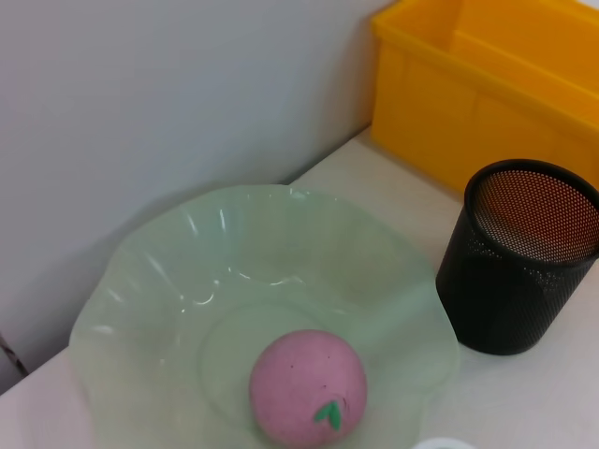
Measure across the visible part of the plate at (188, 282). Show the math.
True span ≈ 21.9 cm
Edge pixels: (79, 317), (445, 317)
Apparent span = 445 − 79 = 366 px
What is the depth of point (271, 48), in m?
0.381
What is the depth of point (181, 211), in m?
0.386
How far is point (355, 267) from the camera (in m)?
0.396
